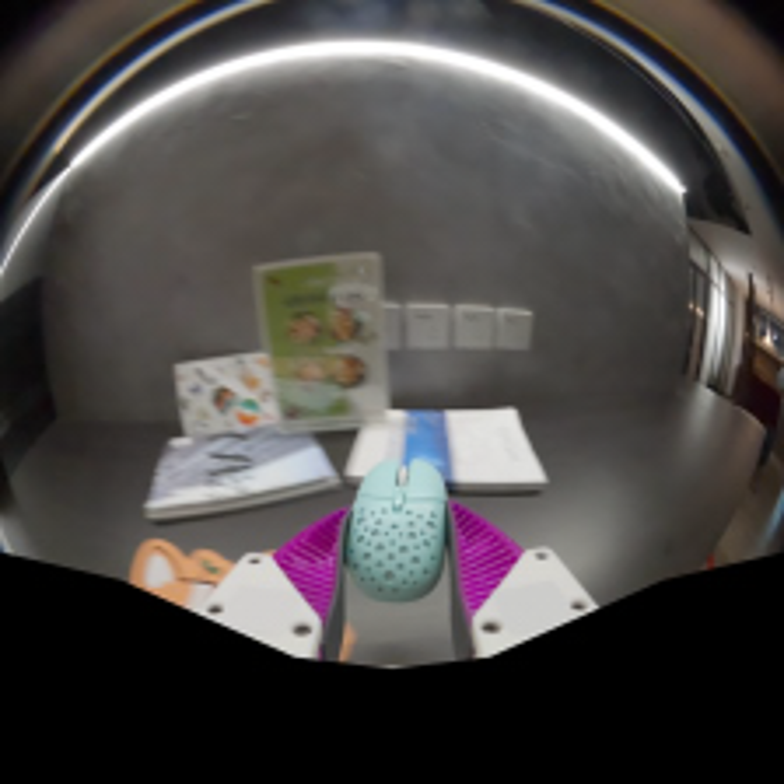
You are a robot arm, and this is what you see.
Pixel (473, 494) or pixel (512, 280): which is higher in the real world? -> pixel (512, 280)
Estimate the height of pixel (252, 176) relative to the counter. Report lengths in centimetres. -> 52
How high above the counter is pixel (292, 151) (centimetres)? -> 56
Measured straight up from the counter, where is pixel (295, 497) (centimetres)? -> 0
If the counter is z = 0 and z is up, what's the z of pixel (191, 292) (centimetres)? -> 29
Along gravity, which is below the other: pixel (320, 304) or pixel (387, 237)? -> pixel (320, 304)
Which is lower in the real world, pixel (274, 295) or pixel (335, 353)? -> pixel (335, 353)
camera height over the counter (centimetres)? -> 29
